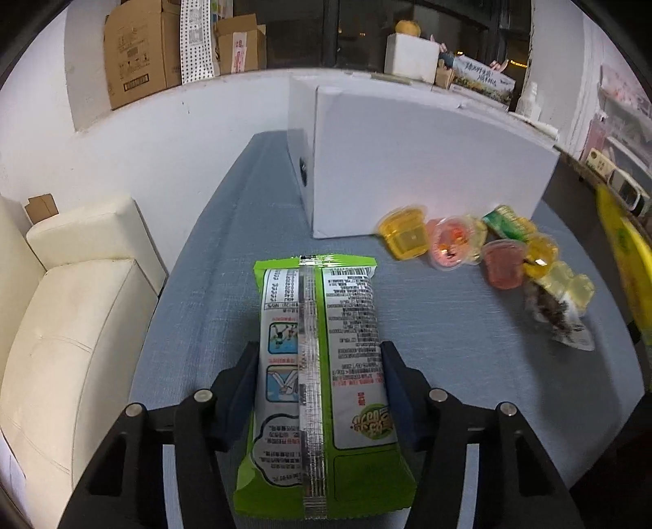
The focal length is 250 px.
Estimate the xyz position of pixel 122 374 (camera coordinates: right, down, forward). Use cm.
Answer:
(-50.3, 23.6, 45.3)

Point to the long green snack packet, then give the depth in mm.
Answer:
[321,366], 108 mm

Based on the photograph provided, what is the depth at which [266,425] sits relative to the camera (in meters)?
0.089

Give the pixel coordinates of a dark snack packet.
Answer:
(558, 321)

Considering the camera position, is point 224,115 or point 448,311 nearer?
point 448,311

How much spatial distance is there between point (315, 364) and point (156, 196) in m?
0.673

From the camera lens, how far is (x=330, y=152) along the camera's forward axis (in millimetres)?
150

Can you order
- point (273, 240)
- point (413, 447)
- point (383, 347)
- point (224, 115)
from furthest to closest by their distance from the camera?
point (224, 115)
point (273, 240)
point (383, 347)
point (413, 447)

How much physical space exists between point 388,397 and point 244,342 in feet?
0.293

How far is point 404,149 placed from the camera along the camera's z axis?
154mm

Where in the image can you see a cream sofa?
[69, 325]

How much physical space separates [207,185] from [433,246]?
55.8cm

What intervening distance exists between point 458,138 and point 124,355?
29.81 inches

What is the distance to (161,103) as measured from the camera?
36.1cm

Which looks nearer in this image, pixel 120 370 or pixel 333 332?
pixel 333 332

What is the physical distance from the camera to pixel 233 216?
0.227 meters

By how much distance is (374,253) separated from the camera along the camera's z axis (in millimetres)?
199

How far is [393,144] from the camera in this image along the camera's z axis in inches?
5.89

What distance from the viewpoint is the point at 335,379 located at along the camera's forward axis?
10.4 cm

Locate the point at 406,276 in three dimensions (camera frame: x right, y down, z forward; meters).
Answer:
(0.065, -0.004, 0.184)
